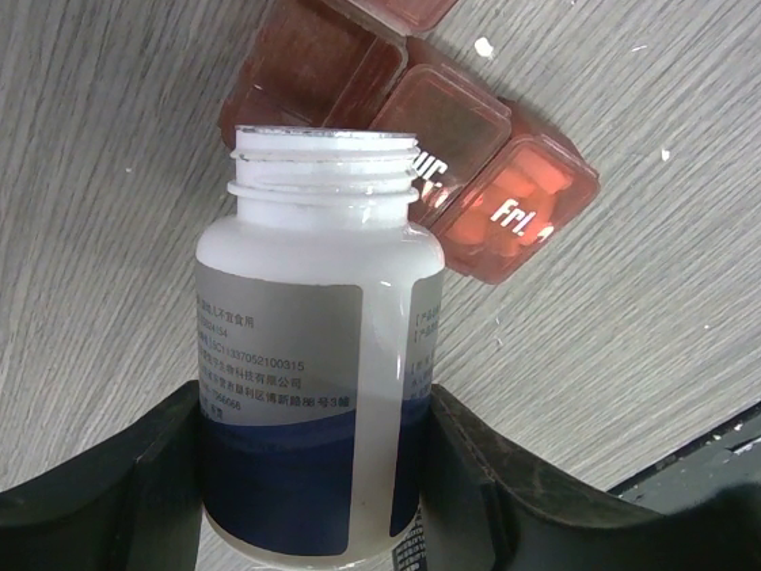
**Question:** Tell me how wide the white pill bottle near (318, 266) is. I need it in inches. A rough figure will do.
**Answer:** 2 inches

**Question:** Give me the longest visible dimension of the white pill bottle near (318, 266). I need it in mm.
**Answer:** 83 millimeters

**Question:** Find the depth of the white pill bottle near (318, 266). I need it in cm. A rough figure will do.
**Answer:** 10 centimeters

